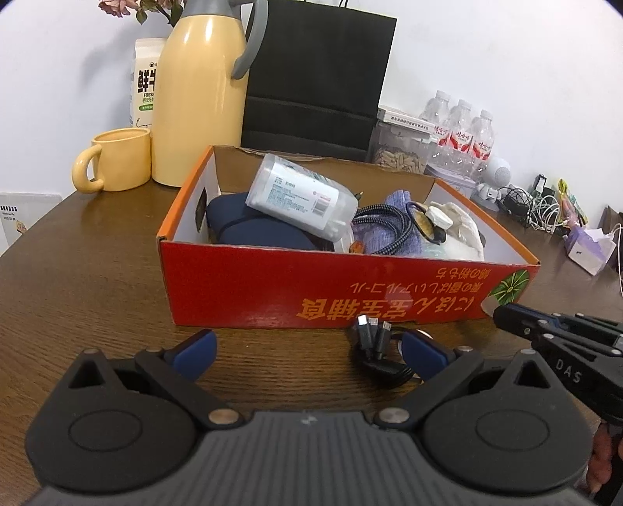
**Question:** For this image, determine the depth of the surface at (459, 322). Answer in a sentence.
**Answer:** From where the picture was taken, the surface at (459, 322) is about 24.2 centimetres away.

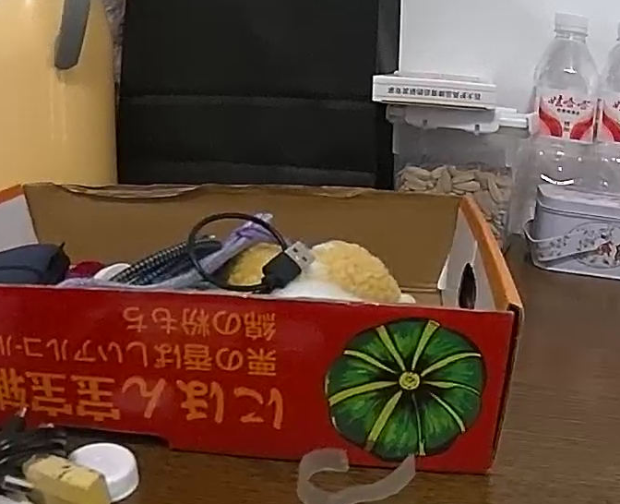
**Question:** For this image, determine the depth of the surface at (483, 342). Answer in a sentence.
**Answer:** From where the picture was taken, the surface at (483, 342) is about 24.0 centimetres away.

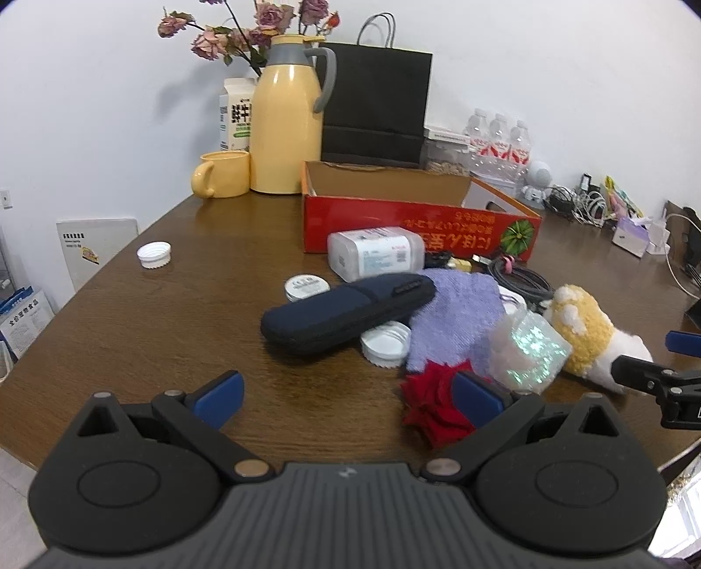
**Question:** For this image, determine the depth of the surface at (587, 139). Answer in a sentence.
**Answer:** From where the picture was taken, the surface at (587, 139) is about 71.9 centimetres away.

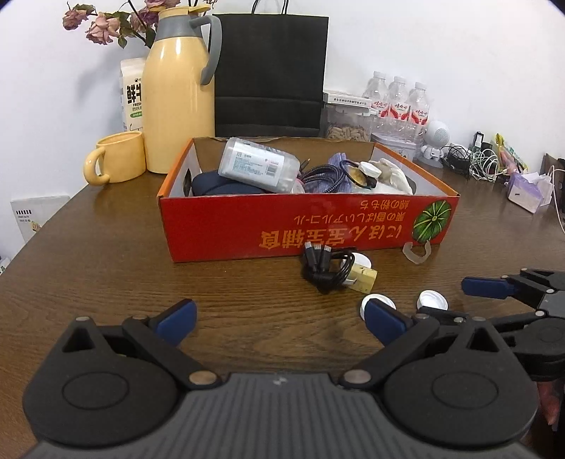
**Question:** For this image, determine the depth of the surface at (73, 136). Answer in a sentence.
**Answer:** From where the picture was taken, the surface at (73, 136) is about 59.8 centimetres away.

